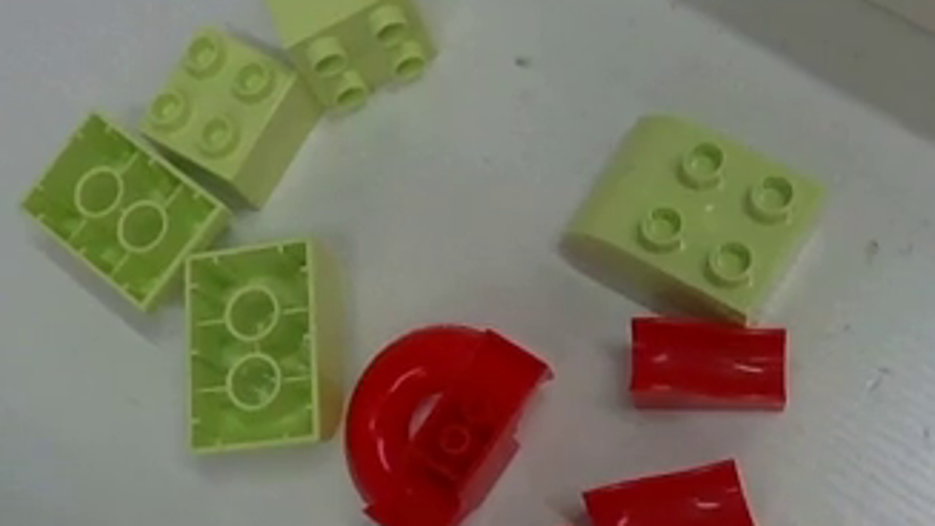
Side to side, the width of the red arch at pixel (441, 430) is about 1.5 inches.
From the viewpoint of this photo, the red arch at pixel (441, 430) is 9.6 inches away.
